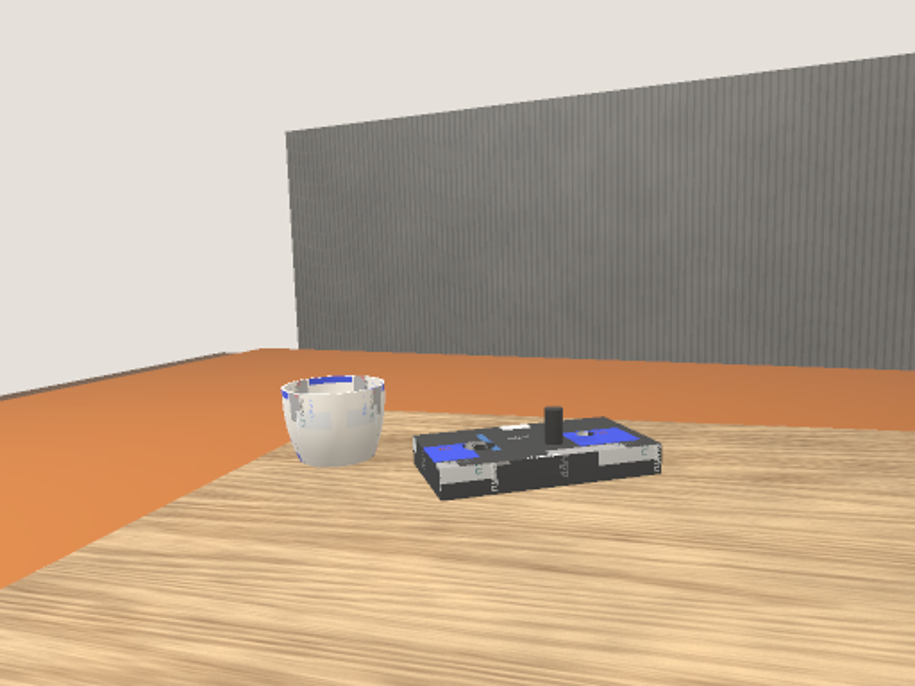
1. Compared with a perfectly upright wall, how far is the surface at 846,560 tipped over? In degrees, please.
90°
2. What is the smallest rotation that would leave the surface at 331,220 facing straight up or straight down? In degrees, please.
90°
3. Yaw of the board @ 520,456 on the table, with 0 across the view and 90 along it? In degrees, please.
15°
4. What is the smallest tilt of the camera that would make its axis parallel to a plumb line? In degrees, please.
83°
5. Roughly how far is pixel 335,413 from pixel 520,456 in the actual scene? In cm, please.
11.2 cm
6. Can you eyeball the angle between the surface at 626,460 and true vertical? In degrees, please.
0°
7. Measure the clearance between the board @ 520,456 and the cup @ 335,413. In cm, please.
2.4 cm
